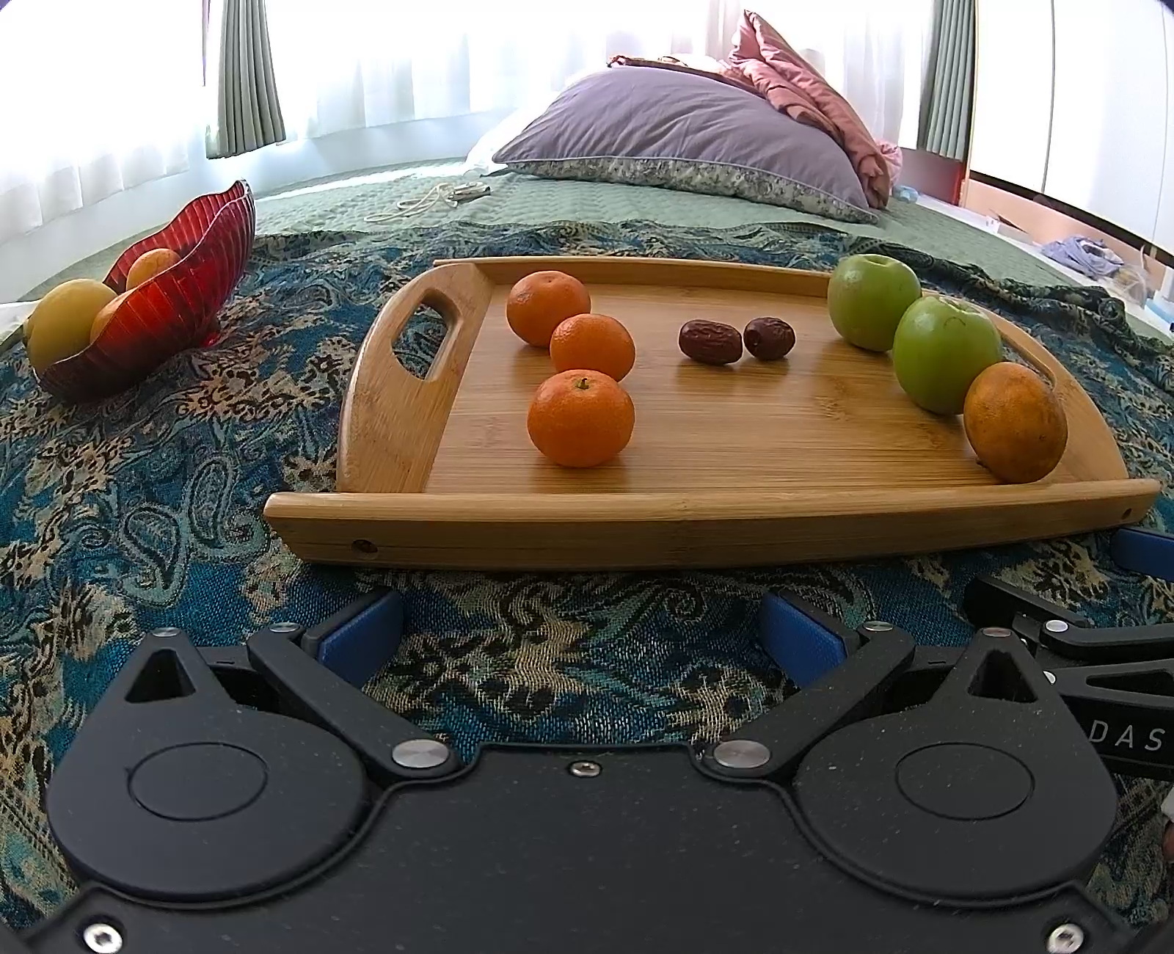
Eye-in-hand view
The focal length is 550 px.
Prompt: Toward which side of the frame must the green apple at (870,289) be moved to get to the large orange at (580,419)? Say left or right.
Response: Left

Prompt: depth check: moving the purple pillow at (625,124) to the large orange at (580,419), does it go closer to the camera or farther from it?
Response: Closer

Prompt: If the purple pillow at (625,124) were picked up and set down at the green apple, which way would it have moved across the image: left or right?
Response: Right

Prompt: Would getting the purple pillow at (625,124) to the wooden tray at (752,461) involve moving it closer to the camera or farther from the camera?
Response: Closer

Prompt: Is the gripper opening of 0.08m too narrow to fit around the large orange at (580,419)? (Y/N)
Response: N

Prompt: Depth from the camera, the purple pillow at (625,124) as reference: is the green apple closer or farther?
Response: Closer

